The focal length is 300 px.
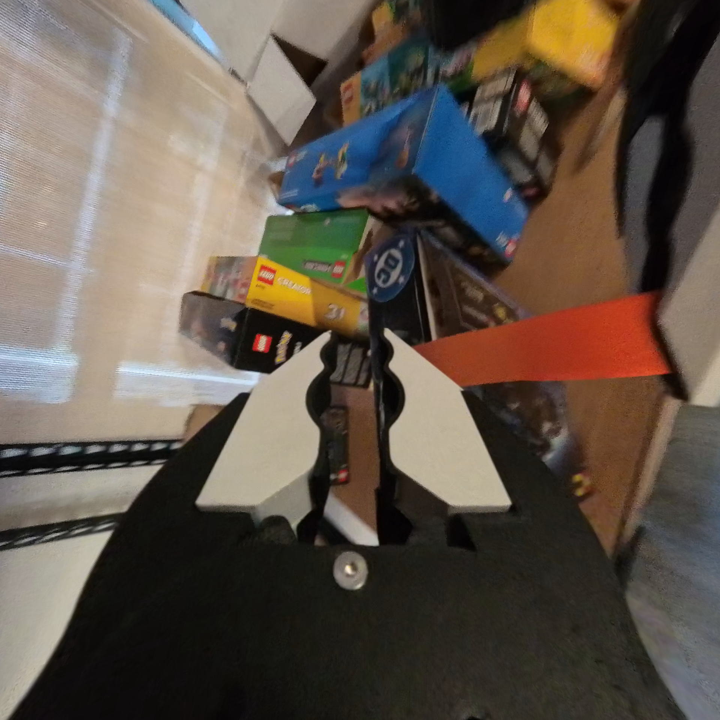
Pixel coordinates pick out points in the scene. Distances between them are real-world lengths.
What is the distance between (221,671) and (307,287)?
15.52 inches

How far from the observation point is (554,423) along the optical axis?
0.914 ft

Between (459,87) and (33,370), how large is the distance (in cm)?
66.3

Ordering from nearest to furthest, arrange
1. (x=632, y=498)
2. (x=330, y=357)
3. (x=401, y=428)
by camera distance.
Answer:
1. (x=401, y=428)
2. (x=330, y=357)
3. (x=632, y=498)

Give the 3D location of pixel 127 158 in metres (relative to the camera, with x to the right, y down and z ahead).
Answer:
(-0.368, -0.319, 0.479)

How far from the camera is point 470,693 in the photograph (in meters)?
0.038

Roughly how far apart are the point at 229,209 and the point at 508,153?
0.505m

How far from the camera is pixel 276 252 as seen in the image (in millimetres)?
467

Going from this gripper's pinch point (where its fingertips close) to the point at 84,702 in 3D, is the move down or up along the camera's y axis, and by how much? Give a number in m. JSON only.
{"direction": "down", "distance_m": 0.058}

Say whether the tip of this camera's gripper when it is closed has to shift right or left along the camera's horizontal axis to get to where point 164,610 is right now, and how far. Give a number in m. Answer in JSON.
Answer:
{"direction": "left", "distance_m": 0.029}

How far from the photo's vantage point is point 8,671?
1.605 feet

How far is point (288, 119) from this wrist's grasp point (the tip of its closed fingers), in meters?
0.520

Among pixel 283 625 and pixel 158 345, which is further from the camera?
pixel 158 345

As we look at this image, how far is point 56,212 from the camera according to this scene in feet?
1.416

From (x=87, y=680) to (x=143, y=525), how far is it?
0.024 metres

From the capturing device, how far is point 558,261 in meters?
0.363

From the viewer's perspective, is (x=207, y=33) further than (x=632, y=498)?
Yes

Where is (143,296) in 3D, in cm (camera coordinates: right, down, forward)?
(-37.3, -10.9, 52.1)

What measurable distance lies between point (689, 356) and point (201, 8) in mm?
672

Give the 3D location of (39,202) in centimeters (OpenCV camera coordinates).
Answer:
(-44.4, -21.8, 41.9)

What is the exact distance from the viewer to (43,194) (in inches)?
16.54

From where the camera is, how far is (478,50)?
11.16 inches

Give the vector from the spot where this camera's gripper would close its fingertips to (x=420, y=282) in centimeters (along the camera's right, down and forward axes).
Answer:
(3.6, -3.1, 2.3)

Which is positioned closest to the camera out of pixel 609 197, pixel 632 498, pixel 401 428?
pixel 401 428

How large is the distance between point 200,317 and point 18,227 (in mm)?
262

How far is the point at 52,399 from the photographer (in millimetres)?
457

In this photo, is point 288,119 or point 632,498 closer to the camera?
point 632,498
